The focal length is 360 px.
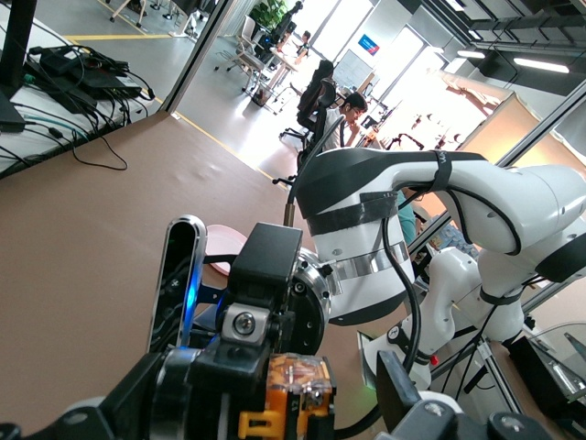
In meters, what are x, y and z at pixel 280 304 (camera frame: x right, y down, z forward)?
(-0.008, 0.041, 0.181)

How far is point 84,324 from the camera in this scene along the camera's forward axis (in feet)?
1.946

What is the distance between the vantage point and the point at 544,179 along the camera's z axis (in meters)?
0.476

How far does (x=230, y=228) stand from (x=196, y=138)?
0.550m

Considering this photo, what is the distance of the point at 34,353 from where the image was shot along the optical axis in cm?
51.6

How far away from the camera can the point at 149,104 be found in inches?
52.72

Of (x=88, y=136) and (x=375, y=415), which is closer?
(x=375, y=415)

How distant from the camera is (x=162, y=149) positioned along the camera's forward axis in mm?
1187

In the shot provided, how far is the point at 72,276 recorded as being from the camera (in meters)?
0.643

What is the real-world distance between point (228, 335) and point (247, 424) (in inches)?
1.40

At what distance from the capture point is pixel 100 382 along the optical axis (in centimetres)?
54.2

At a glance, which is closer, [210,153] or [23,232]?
[23,232]

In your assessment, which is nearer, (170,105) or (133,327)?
(133,327)

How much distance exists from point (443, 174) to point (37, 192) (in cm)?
78.0

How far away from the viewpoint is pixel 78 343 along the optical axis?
56.4 cm

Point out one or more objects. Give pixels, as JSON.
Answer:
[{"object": "seated worker", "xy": [352, 115]}]

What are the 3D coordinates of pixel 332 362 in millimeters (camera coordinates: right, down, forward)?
(96, 359, 919)

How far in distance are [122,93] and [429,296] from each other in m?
1.152
